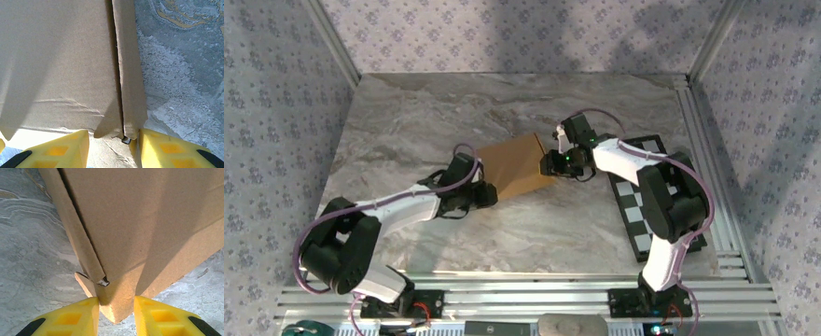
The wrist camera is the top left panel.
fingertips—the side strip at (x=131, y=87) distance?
0.035 m.

